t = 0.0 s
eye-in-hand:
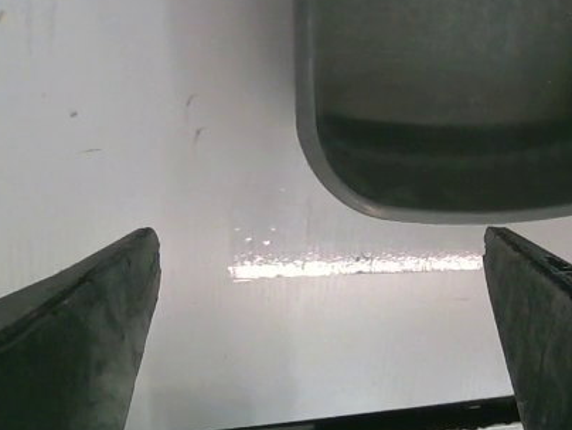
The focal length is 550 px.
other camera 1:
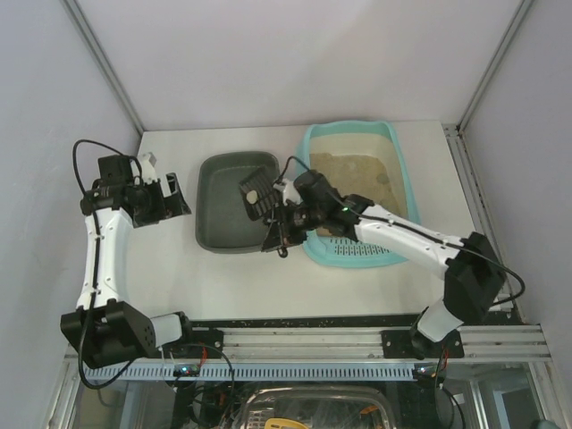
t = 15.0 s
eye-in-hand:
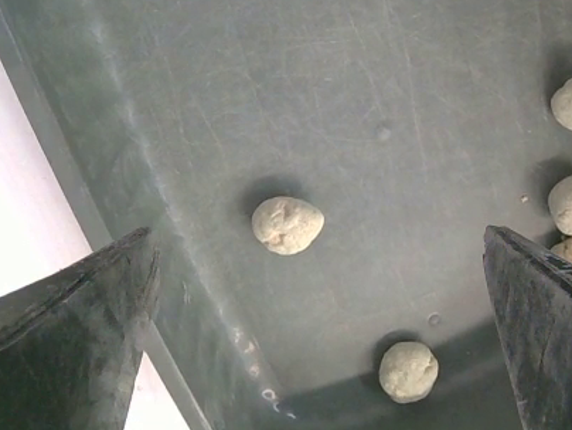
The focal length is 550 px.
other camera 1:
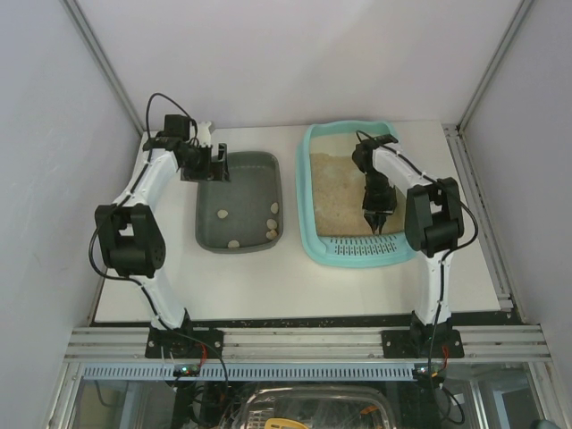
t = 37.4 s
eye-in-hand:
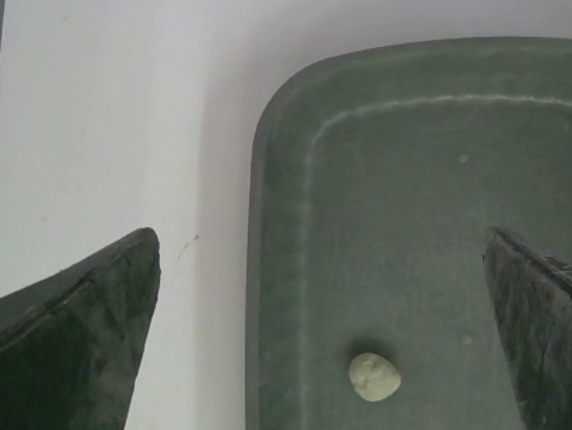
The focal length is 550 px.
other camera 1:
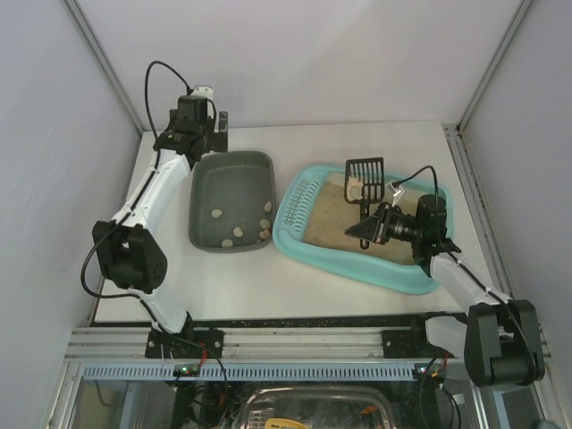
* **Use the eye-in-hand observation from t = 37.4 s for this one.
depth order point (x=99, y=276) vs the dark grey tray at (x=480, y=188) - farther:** the dark grey tray at (x=480, y=188)
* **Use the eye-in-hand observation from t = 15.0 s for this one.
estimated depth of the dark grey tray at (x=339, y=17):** 9.7 inches
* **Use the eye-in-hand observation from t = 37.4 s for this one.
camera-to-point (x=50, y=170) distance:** 17.3 inches
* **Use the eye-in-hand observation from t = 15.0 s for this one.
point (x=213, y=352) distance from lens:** 10.9 inches
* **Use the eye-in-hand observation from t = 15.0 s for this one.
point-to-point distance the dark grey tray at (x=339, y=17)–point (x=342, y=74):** 1.0 inches
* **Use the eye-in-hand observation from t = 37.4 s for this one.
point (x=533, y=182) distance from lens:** 13.7 inches
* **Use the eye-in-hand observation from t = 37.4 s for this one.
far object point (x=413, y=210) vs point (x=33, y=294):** point (x=413, y=210)
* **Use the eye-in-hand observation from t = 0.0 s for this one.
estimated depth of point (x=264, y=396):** 15.3 inches
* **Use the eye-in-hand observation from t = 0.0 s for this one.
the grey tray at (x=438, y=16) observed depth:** 12.5 inches
